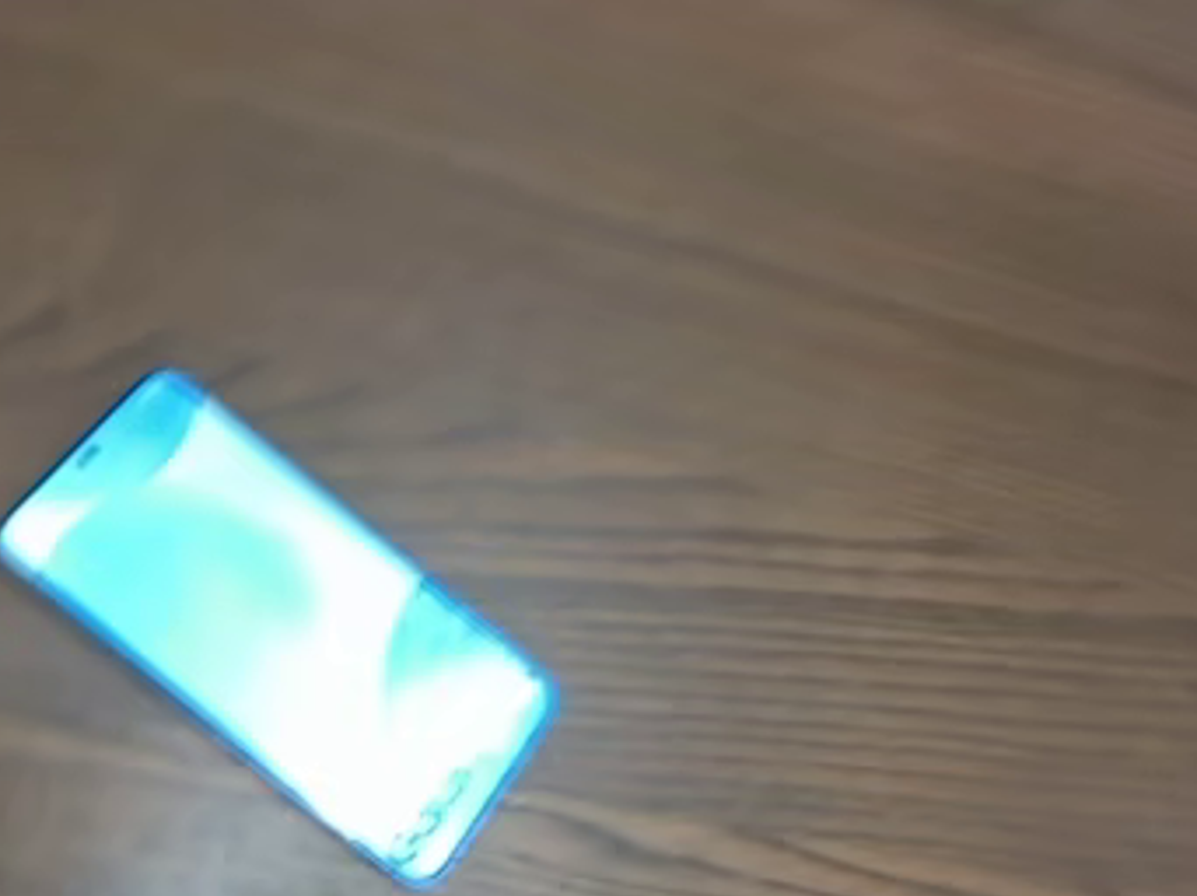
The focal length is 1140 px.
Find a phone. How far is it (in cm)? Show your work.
Pixel: (180, 537)
Opposite edges: (74, 452), (497, 797)
Apparent size = sqrt((497 - 74)**2 + (797 - 452)**2) = 546 px
Real size ~ 15.5 cm
Distance = focal length * real size / apparent size = 1140 * 15.5 / 546 = 32.4 cm
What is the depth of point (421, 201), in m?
0.386
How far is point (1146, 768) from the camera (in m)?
0.422
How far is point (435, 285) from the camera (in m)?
0.379
